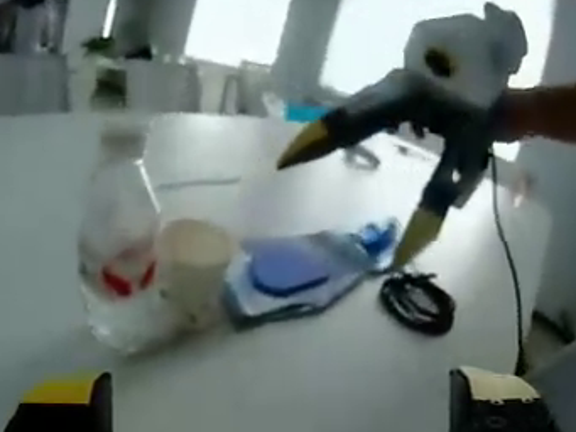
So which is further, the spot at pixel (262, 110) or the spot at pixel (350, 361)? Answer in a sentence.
From the camera's viewpoint, the farther of the spot at pixel (262, 110) and the spot at pixel (350, 361) is the spot at pixel (262, 110).
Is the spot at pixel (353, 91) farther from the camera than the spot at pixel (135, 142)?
yes
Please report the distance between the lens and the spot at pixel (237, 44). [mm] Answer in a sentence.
The spot at pixel (237, 44) lies at roughly 3582 mm from the camera.
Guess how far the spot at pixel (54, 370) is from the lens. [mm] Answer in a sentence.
Relative to the camera, the spot at pixel (54, 370) sits at a depth of 215 mm.
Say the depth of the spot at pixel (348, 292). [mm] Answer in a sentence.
The z-distance from the camera to the spot at pixel (348, 292) is 432 mm.
